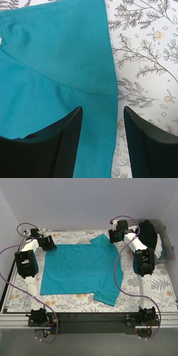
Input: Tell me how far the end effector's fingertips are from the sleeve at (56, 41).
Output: Roughly 11.9 cm.
